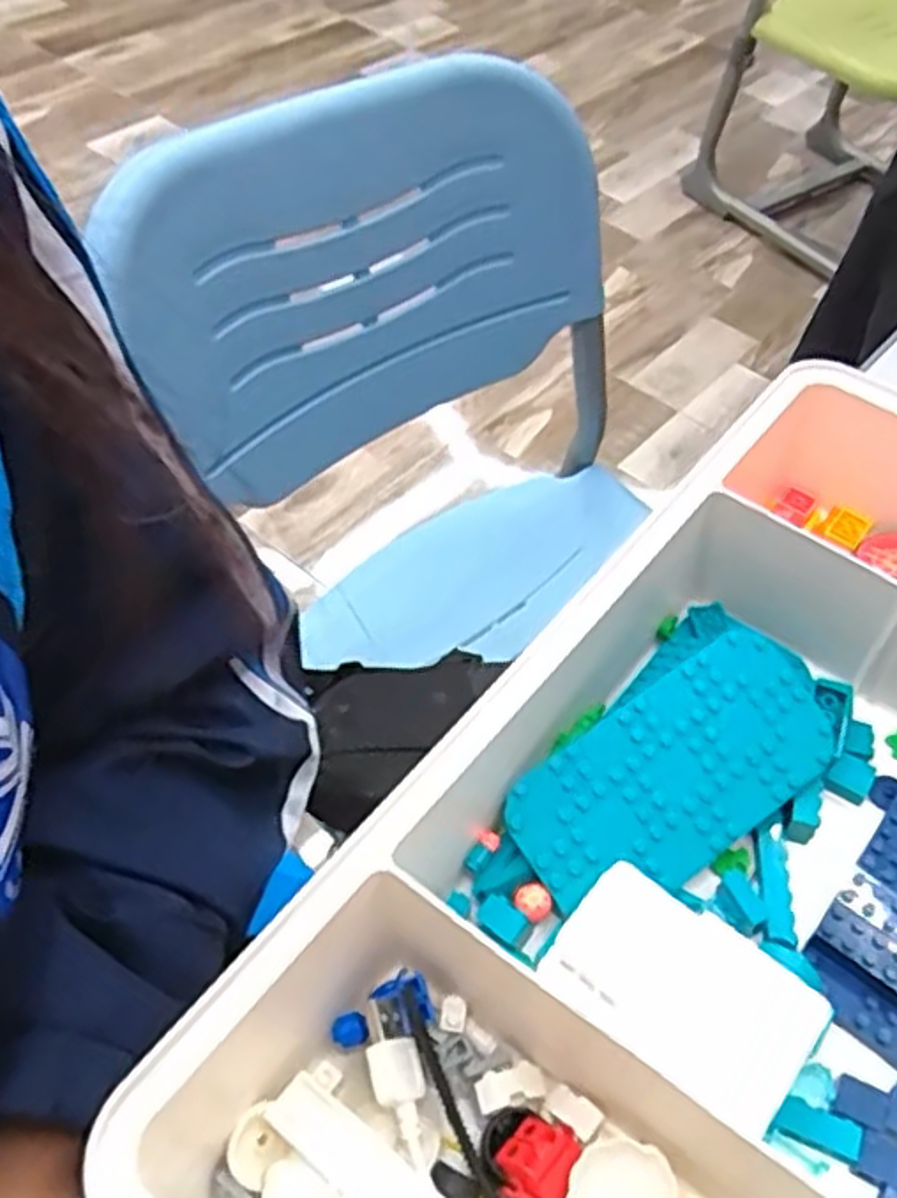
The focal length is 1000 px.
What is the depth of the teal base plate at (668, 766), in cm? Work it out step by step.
Edges: (538, 879), (812, 674)
True span ~ 12.6 cm
Span in pixels = sqrt((812 - 538)**2 + (879 - 674)**2) = 342 px
Depth = focal length * true span / span in pixels = 1000 * 12.6 / 342 = 36.8 cm
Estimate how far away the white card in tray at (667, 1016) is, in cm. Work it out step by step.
Edges: (575, 909), (796, 1076)
True span ~ 8.5 cm
Span in pixels = sqrt((796 - 575)**2 + (1076 - 909)**2) = 277 px
Depth = focal length * true span / span in pixels = 1000 * 8.5 / 277 = 30.7 cm
